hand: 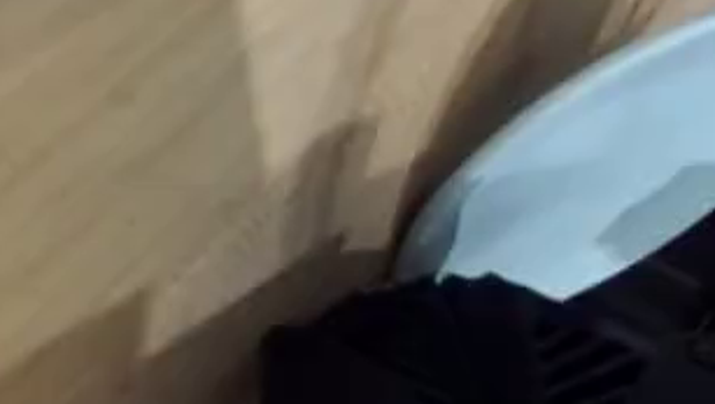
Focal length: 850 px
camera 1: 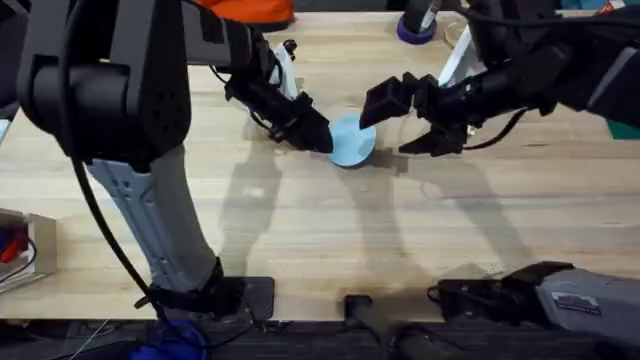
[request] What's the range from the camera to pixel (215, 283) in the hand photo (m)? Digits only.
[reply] 0.122
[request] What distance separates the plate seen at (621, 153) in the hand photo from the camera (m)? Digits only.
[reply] 0.204
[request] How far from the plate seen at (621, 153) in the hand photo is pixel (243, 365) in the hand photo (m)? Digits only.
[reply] 0.105
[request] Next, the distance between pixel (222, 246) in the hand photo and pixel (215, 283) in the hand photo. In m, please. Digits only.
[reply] 0.007
